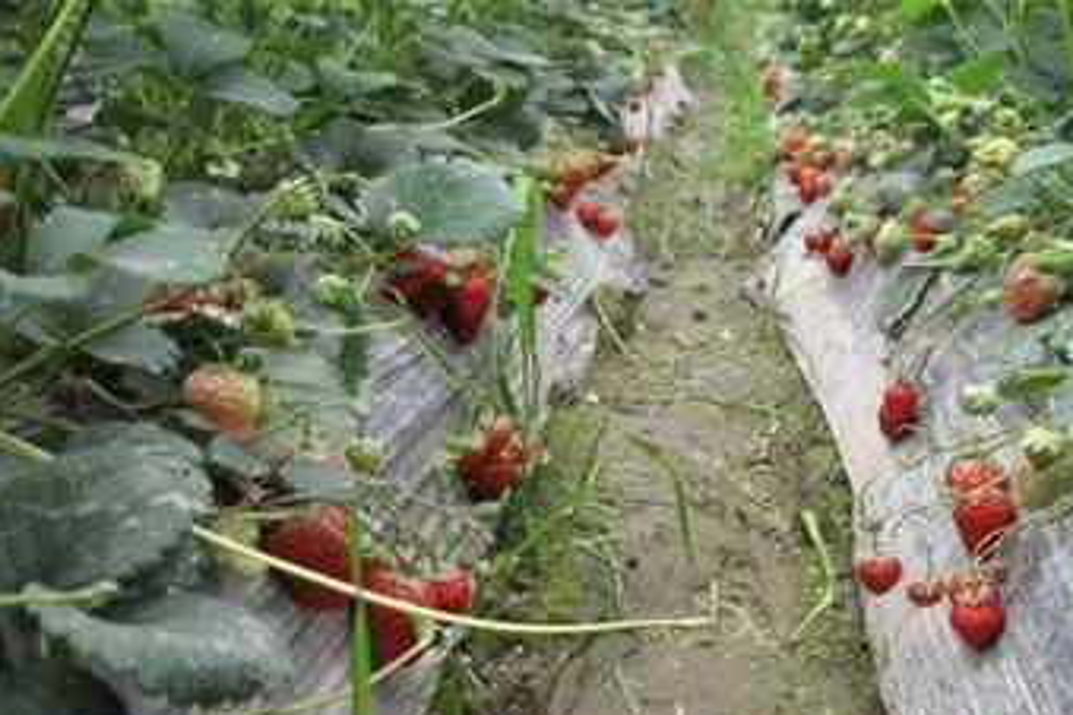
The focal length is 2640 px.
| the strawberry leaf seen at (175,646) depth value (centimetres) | 81.8 |
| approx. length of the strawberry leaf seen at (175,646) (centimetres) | 8.1 |
